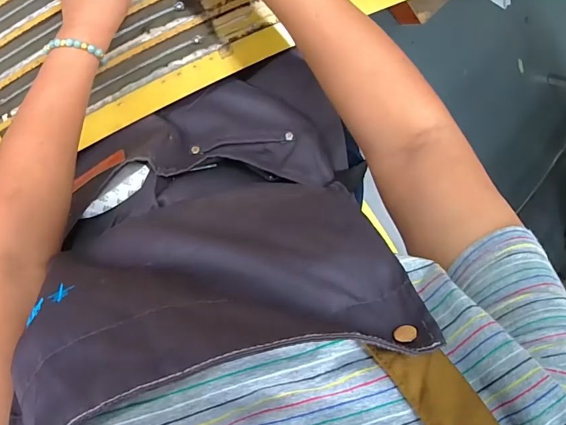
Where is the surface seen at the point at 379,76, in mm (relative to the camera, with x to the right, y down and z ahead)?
(82, -104, 310)

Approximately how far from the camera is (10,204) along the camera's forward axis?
0.241 meters

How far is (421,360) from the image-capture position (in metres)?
0.189

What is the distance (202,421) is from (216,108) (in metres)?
0.329

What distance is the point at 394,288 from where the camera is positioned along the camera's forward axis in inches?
8.50

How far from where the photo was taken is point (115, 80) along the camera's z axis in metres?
0.387

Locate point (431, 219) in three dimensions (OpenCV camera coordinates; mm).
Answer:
(109, 5, 285)

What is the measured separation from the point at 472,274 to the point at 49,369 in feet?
0.804

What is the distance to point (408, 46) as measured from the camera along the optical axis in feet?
3.882

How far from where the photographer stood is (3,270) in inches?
8.86

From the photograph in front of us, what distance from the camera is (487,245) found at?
0.246 metres

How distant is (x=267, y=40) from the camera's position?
0.427m

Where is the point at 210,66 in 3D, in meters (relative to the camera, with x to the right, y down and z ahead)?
(-0.071, -0.155, 0.414)

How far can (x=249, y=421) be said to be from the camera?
0.177 meters
